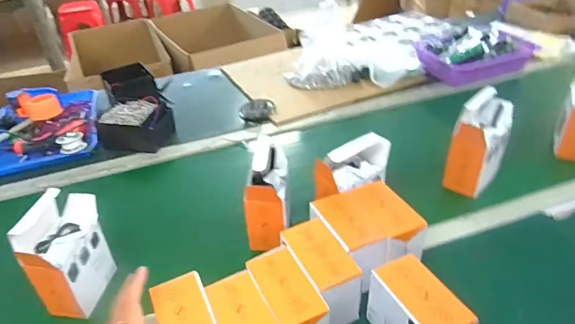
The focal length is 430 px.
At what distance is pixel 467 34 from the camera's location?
1.23 metres

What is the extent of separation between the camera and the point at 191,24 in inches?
88.11

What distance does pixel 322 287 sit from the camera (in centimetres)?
52.7

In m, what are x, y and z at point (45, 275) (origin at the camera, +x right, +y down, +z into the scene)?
(-0.355, 0.167, 0.602)

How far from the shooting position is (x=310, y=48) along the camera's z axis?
1.26 meters

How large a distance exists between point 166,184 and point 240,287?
1.629 ft

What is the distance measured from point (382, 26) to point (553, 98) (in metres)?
0.64

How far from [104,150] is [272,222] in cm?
52.6

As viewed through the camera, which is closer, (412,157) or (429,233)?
(429,233)

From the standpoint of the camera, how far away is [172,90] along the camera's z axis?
122.5 cm

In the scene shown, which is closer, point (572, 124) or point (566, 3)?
point (572, 124)

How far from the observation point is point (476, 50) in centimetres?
114.4

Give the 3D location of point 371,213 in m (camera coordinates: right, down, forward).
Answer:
(0.122, 0.076, 0.635)

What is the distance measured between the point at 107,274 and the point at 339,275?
0.38 meters

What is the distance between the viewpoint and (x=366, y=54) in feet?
4.19

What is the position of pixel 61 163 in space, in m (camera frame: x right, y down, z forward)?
(-0.521, 0.004, 0.956)

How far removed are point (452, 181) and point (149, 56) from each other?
1822 mm

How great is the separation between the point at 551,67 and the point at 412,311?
3.803 ft

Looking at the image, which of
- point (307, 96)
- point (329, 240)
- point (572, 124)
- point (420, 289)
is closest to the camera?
point (420, 289)

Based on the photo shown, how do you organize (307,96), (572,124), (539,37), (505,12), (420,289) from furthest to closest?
(505,12) → (539,37) → (307,96) → (572,124) → (420,289)

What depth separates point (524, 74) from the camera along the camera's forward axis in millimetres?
1372

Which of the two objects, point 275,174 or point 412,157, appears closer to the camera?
point 275,174

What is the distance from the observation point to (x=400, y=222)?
62.3 cm
